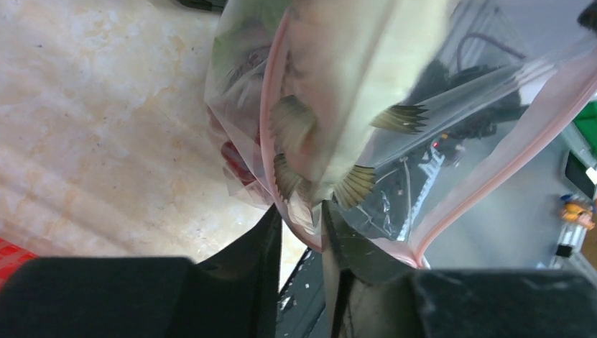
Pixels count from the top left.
pixel [203, 115] camera distance	35.8 centimeters
pixel [190, 25] vs pixel [62, 89] nearer	pixel [62, 89]
camera range to pixel [6, 145]	28.2 centimeters
closest between pixel [475, 212] and pixel [92, 237]	pixel [92, 237]
depth to pixel [298, 255]	40.5 centimeters
distance between pixel [203, 115] and pixel [298, 255]	21.1 centimeters
pixel [475, 212]–pixel [6, 145] distance	65.2 centimeters
